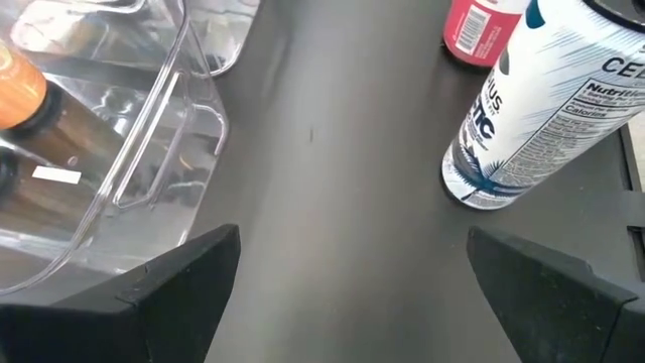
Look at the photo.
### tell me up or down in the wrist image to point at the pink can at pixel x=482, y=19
up

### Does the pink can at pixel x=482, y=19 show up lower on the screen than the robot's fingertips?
no

